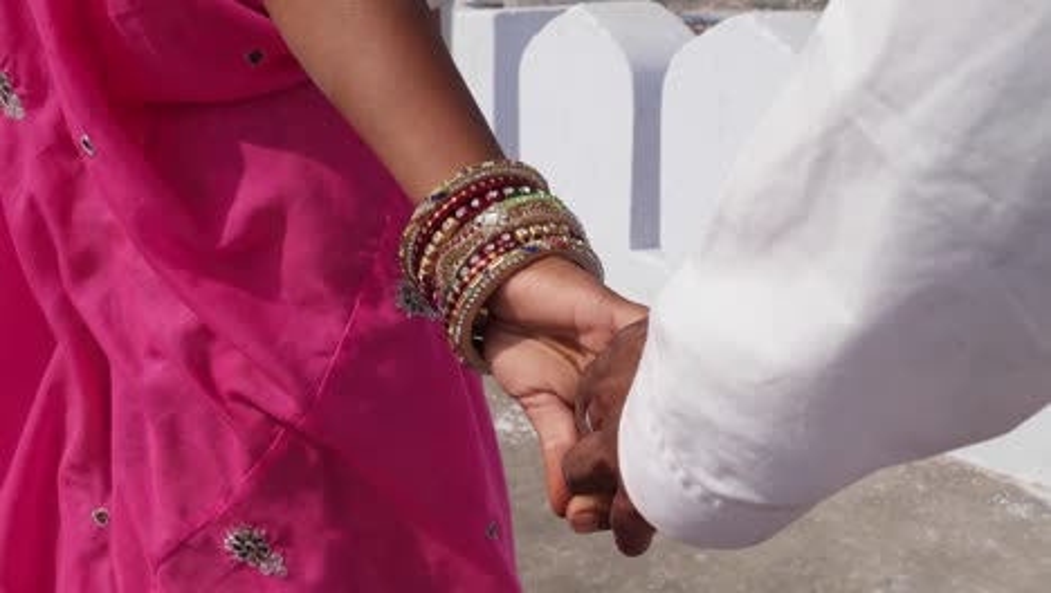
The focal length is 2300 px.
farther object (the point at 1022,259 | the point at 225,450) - The point at 225,450
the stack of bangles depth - 108.3 centimeters
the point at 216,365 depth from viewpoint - 117.0 centimeters
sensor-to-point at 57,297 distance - 120.5 centimeters
